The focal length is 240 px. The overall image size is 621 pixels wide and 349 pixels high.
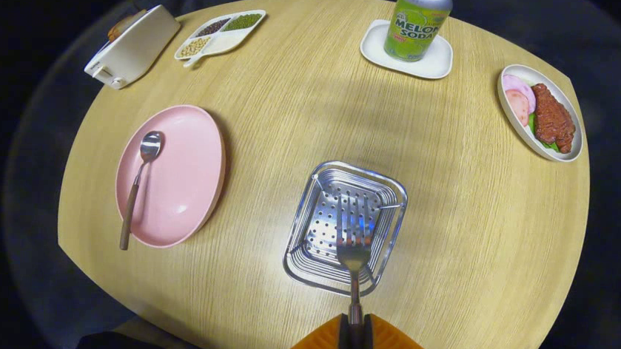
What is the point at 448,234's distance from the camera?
239 mm

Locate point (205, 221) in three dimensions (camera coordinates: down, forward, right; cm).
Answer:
(5.8, 27.3, -13.0)

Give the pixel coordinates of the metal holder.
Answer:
(323,239)

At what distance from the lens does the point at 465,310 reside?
210 millimetres

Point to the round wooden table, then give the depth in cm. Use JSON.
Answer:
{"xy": [293, 120], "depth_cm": 30.1}

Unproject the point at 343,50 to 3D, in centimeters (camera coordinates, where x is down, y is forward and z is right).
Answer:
(-21.9, 32.2, 3.8)

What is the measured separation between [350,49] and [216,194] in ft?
0.965

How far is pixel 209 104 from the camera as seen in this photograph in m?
0.328

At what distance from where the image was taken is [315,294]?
0.248m

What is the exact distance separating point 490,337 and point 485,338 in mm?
10

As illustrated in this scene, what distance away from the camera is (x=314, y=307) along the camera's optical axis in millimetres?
245

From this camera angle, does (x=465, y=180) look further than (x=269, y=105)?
No

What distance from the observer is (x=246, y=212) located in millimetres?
280

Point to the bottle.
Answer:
[418, 16]

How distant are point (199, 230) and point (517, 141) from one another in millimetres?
456

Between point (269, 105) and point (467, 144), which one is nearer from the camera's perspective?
point (467, 144)

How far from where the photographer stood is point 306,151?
0.944 feet

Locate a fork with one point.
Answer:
(354,239)

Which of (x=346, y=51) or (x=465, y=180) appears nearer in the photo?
(x=465, y=180)

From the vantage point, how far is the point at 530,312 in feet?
0.609

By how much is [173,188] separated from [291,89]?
218mm
